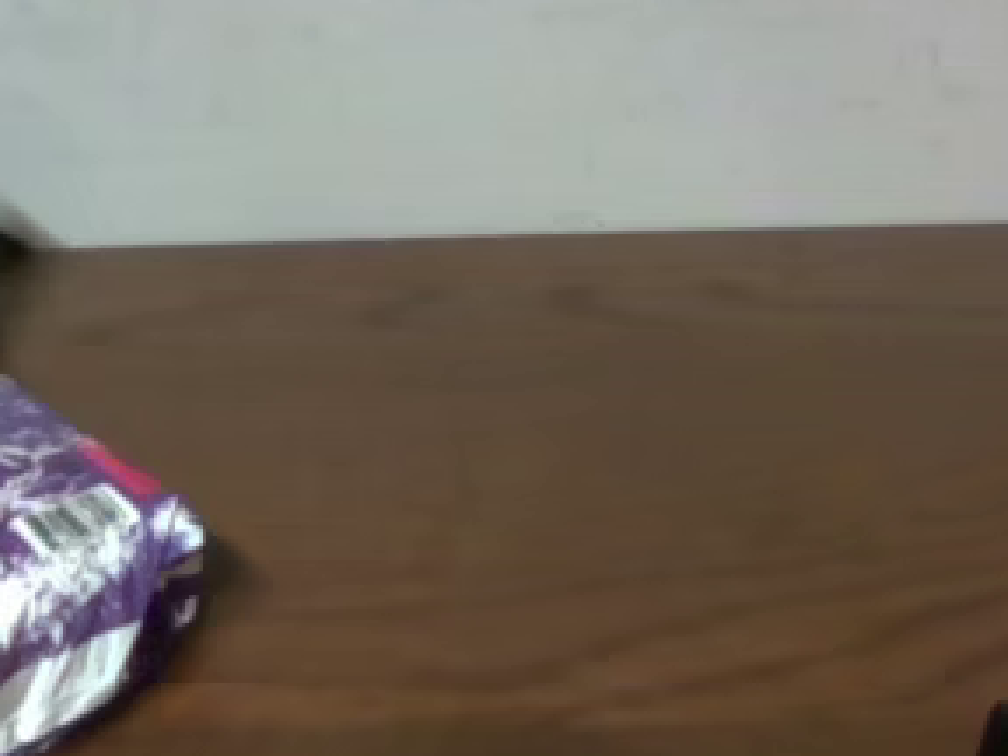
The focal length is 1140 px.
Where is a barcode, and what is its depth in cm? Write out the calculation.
Location: (92, 509)
Opposite edges: (29, 540), (125, 499)
Span in the image = sqrt((125 - 29)**2 + (540 - 499)**2) = 104 px
True span ~ 2.9 cm
Distance from the camera = focal length * true span / span in the image = 1140 * 2.9 / 104 = 31.8 cm
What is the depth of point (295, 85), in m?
0.570
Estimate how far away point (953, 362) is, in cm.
48.1
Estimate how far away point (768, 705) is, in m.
0.318
